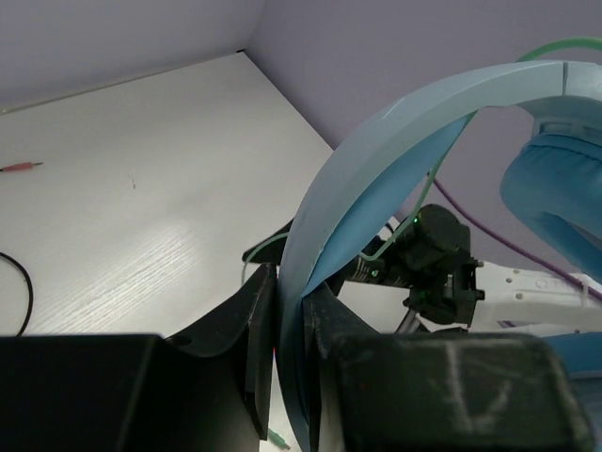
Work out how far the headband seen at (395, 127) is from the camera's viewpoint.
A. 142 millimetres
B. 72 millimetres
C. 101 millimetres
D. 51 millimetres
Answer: C
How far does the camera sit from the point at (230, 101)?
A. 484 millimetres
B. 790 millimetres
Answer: B
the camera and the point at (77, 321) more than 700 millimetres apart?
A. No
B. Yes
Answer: A
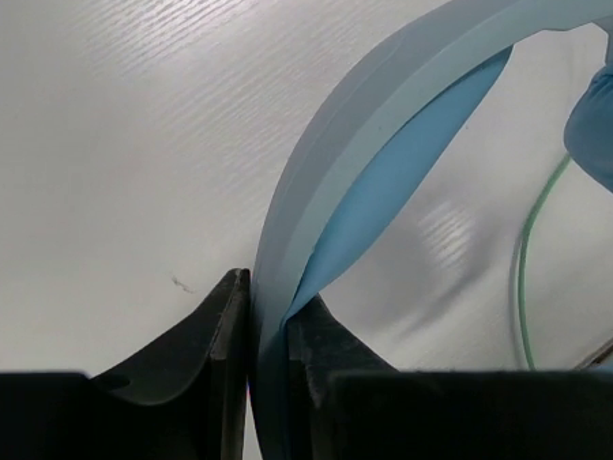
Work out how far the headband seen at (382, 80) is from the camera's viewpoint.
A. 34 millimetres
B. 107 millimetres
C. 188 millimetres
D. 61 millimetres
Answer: B
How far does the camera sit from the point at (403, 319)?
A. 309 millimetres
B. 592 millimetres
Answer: A
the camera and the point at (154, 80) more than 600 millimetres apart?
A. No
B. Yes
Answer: A
